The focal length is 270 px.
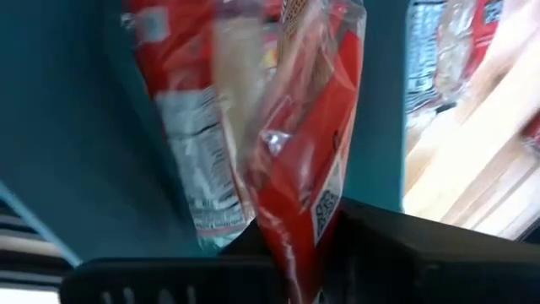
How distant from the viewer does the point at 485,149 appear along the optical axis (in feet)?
1.129

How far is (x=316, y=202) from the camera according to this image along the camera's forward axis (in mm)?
67

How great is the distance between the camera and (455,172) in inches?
13.83

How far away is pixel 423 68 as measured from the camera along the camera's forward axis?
7.73 inches

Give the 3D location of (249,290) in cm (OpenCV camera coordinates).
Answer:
(-0.3, 1.9, 3.8)

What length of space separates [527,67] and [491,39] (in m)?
0.108

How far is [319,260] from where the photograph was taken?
0.239 ft

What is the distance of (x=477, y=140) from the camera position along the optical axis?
33.1 centimetres

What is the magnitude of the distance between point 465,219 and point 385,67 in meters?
0.375

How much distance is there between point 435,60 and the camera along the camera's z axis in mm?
201

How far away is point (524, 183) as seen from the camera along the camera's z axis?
0.417 m

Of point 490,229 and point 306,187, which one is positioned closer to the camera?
point 306,187

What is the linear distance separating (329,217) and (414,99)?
18.3 centimetres

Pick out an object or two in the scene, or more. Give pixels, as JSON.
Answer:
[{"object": "held bag", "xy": [308, 160]}]

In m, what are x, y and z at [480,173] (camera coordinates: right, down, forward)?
(0.284, 0.026, 0.369)

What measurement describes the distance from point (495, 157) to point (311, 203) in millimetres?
411

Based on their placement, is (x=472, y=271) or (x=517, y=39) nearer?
(x=472, y=271)

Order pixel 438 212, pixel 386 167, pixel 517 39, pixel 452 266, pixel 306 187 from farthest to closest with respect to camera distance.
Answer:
pixel 438 212 > pixel 517 39 > pixel 386 167 > pixel 306 187 > pixel 452 266
